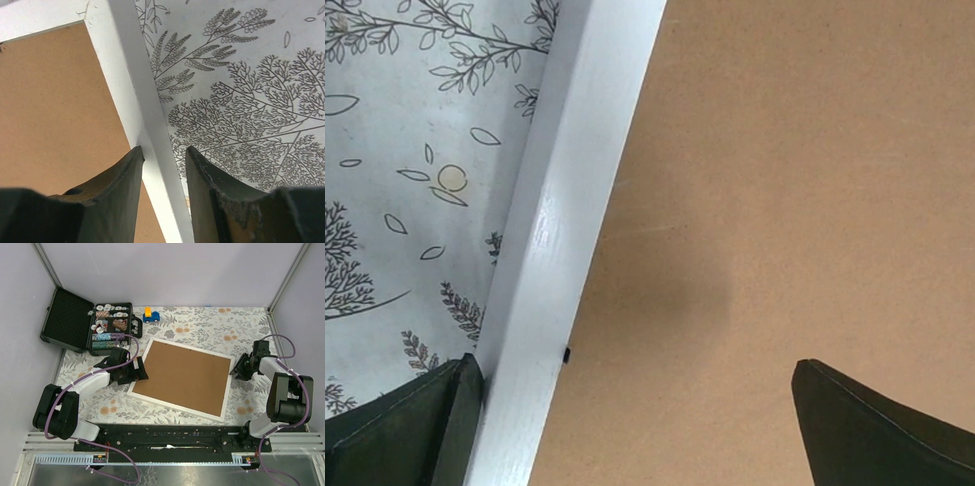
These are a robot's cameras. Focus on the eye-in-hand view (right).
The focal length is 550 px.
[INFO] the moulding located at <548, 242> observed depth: 0.142 m
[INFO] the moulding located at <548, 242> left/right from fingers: 0.023 m to the left
